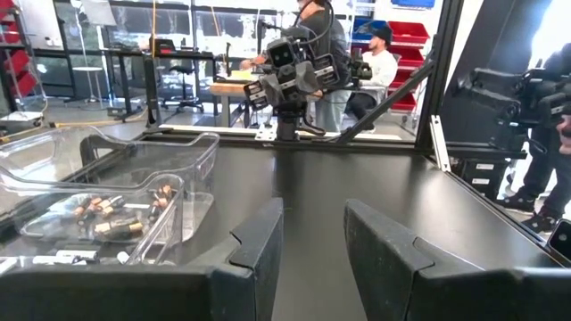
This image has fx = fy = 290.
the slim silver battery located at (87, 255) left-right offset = left 23.0 cm
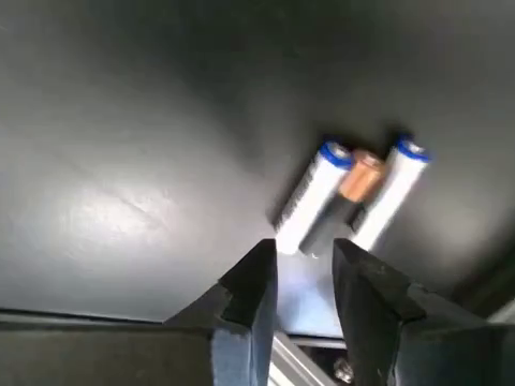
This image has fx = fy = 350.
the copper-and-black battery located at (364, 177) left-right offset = right 1.7 cm
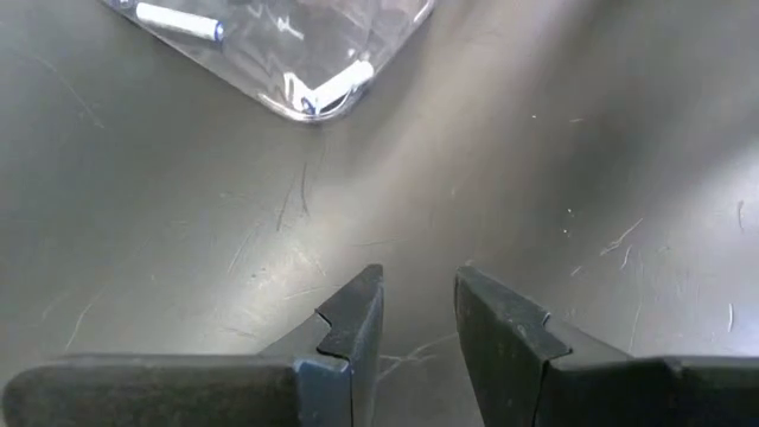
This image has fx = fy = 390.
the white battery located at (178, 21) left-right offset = left 12.4 cm
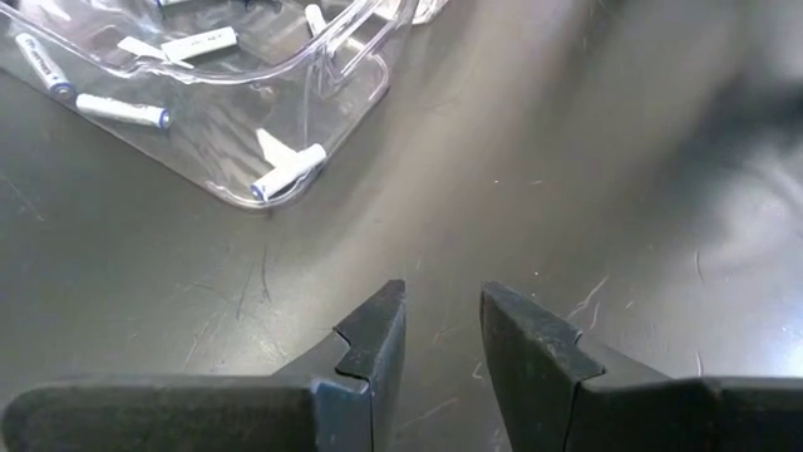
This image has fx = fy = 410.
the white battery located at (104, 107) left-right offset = left 17.2 cm
